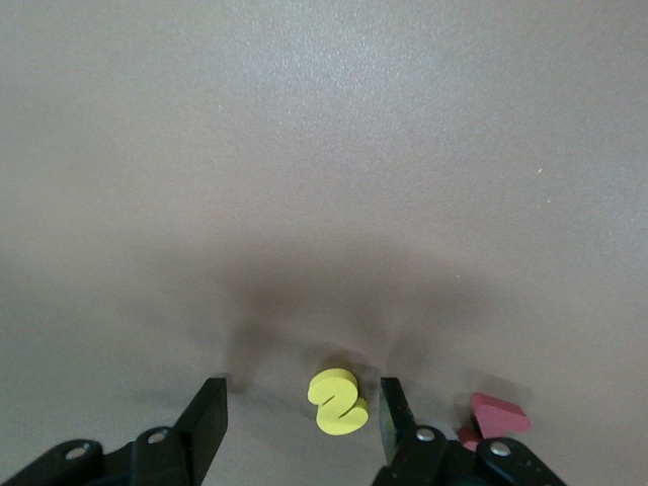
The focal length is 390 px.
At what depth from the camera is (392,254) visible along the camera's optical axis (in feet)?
0.488

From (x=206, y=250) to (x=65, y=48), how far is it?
0.283ft

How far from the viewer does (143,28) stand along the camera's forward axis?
0.136 meters

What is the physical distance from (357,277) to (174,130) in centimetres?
8.7

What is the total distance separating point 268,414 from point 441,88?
0.468ft

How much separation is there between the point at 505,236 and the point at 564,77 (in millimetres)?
59

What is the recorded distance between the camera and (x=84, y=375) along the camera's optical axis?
0.523ft

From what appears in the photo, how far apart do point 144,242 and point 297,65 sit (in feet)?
0.285

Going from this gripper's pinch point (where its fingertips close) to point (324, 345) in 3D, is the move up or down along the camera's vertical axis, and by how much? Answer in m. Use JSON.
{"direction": "up", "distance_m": 0.023}

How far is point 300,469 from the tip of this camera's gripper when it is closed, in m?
0.032

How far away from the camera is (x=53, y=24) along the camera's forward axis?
0.136 metres

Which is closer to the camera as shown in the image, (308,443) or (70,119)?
(70,119)

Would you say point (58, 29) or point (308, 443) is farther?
point (308, 443)

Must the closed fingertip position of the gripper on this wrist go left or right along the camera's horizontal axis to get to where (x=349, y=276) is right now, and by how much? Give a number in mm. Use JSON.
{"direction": "right", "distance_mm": 19}

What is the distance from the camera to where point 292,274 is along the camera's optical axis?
0.151 metres

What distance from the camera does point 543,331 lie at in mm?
153

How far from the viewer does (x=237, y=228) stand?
5.82 inches

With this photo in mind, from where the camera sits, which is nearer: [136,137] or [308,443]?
[136,137]

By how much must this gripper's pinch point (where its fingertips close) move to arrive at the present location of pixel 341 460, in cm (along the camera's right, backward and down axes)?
(1.6, 0.0, 2.8)

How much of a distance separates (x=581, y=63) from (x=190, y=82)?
5.40 inches

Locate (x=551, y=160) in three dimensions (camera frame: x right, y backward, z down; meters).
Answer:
(0.081, -0.141, -0.032)

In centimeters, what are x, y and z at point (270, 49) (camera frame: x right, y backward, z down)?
(-2.0, -13.6, -6.9)

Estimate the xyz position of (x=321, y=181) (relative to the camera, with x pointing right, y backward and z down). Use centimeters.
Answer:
(-0.2, -14.4, -2.4)

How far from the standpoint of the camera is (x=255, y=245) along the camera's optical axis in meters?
0.149

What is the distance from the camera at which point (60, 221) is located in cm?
14.8
